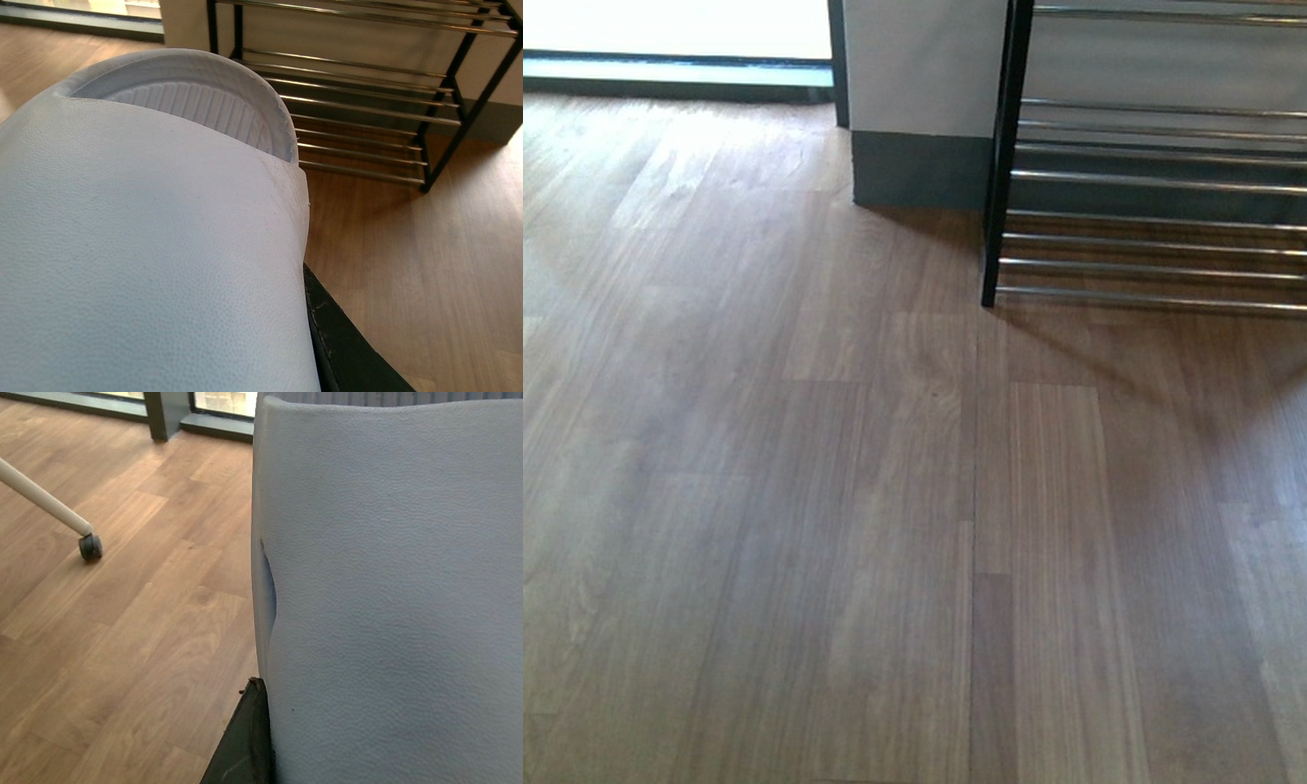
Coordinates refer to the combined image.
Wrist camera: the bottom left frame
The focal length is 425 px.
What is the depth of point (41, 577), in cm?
91.9
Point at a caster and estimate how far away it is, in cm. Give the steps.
Location: (88, 545)
Edges: (87, 535), (94, 561)
Apparent span = sqrt((94 - 87)^2 + (561 - 535)^2) = 27 px
True span ≈ 5.9 cm
Depth = focal length * true span / apparent span = 425 * 5.9 / 27 = 92.9 cm
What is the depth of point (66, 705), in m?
0.70
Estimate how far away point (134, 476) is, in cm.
118.2
